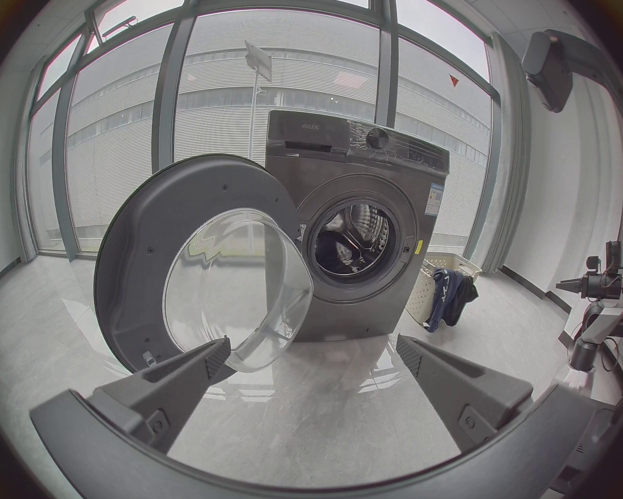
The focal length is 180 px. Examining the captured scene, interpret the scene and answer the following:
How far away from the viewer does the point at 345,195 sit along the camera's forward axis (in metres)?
0.496

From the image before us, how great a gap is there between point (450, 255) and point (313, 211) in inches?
40.30

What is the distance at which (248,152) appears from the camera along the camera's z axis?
105.1 centimetres

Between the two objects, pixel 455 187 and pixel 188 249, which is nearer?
pixel 188 249

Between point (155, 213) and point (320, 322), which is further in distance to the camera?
point (320, 322)

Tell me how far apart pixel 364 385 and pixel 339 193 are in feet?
2.262

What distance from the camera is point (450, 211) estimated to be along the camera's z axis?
1.491 meters

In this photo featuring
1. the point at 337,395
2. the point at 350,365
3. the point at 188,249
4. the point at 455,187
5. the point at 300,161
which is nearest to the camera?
the point at 188,249

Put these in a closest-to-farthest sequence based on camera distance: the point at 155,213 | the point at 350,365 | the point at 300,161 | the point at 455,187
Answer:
1. the point at 155,213
2. the point at 300,161
3. the point at 350,365
4. the point at 455,187

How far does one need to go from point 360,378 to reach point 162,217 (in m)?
0.772

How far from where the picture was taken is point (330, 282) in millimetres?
610

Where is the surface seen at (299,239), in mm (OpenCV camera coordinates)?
(-36, -30, 526)

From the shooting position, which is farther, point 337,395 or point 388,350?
point 388,350

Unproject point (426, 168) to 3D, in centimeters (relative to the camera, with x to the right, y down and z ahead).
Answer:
(36.0, -25.4, 46.6)

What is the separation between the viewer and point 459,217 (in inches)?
60.63

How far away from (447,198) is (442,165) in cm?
131.9

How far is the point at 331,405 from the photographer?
0.481 meters

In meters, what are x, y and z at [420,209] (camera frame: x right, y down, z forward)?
(0.364, -0.134, 0.530)

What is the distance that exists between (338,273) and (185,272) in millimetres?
564

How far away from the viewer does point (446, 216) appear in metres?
1.507

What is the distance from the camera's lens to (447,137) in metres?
1.167

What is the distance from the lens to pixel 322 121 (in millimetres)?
397
